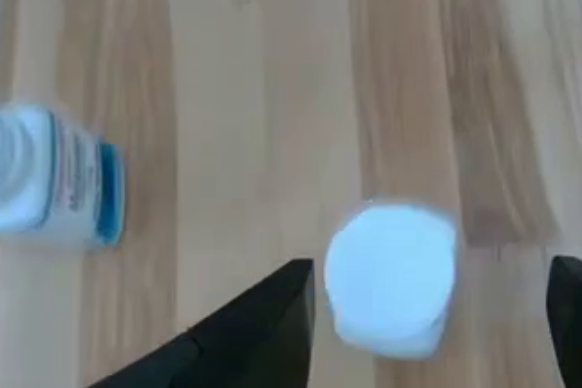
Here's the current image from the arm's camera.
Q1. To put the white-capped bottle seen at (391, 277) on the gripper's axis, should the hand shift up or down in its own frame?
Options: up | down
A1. down

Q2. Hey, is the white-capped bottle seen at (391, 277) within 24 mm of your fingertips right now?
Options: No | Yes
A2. No

